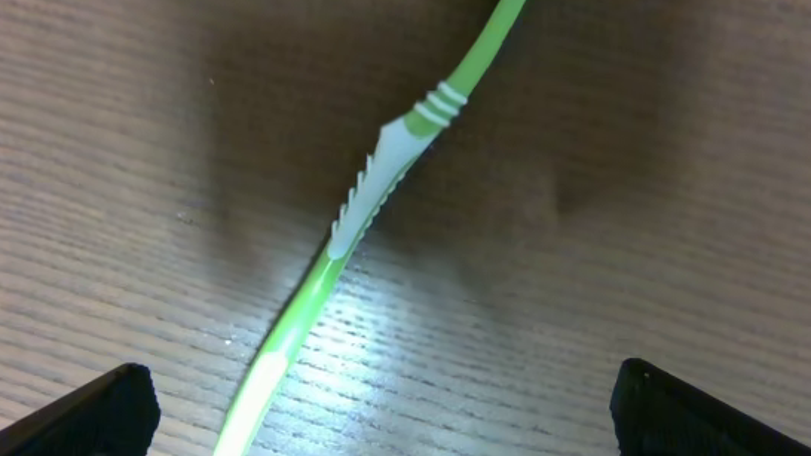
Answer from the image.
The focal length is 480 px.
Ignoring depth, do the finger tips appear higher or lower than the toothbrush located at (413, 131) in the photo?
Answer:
Lower.
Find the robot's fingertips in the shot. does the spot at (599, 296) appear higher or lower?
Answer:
Higher.
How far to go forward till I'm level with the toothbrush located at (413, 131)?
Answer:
Approx. 4.4 centimetres.
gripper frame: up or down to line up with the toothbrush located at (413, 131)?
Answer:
Up.
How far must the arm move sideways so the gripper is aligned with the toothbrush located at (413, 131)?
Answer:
1.1 centimetres to the right.
